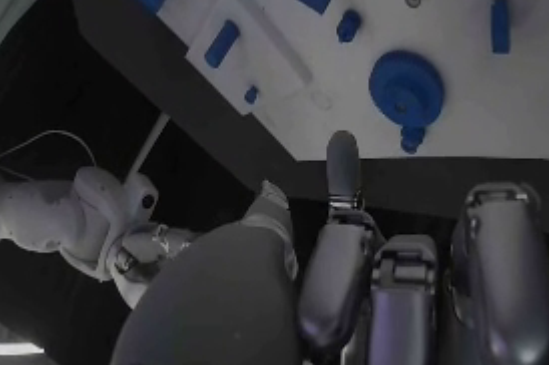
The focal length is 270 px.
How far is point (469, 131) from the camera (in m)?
0.20
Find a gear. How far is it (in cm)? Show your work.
Position in the image: (407, 91)
Edge pixels: (379, 58), (435, 118)
Size in pixels = sqrt((435 - 379)**2 + (118 - 58)**2) = 82 px
True size ~ 5.9 cm
Distance from the camera = focal length * true size / size in pixels = 270 * 5.9 / 82 = 19.4 cm
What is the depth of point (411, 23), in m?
0.16
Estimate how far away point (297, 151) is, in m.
0.43
